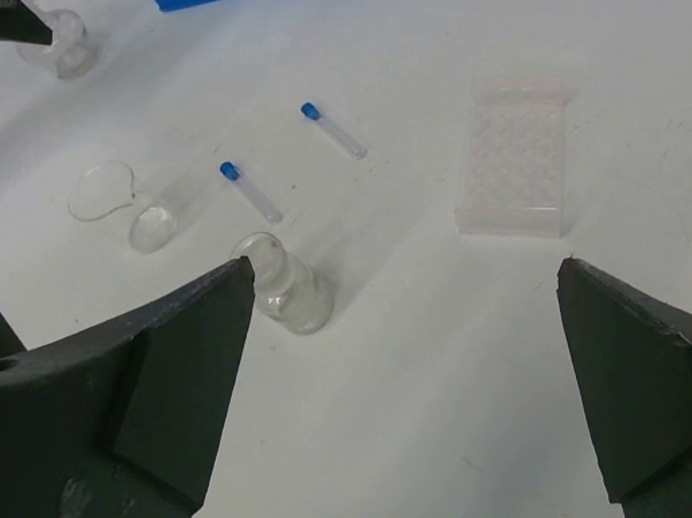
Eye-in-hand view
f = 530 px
Question: What left-right shift would put the TCP in line with the plate at (x=515, y=157)?
Answer: right: 8.9 cm

Question: How far must the end effector move forward until its tips are level with the plate at (x=515, y=157)?
Answer: 22.7 cm

